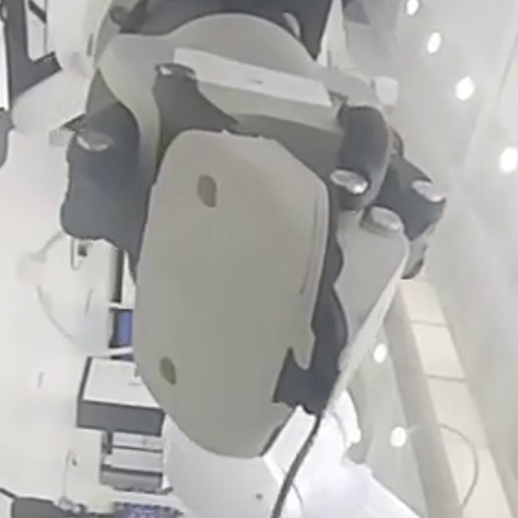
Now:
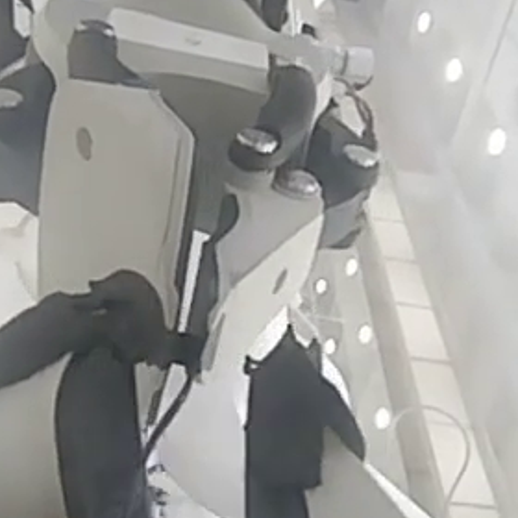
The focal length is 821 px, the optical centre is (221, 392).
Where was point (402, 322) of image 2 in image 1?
[417, 341]
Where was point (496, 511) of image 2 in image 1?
out of view
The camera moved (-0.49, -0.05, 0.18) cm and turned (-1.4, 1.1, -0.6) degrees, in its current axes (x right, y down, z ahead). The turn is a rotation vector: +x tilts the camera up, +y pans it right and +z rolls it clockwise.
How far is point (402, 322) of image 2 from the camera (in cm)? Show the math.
Match in image 1: (417, 341)
Lens distortion: small
With the camera's turn undone = (417, 341) rotated by (1.4, -1.1, 0.6) degrees = (401, 323)
Shift in x = 401 − 402 = -1 px, too small to triangulate
Depth ≈ 622.7 cm
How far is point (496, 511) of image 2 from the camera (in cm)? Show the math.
Match in image 1: out of view, so can't triangulate
Depth ≈ 545.7 cm
